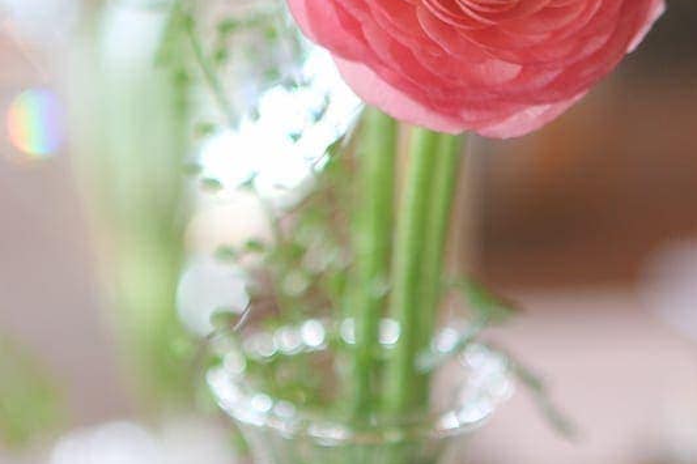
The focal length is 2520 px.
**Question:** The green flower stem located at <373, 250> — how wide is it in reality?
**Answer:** 0.6 centimetres

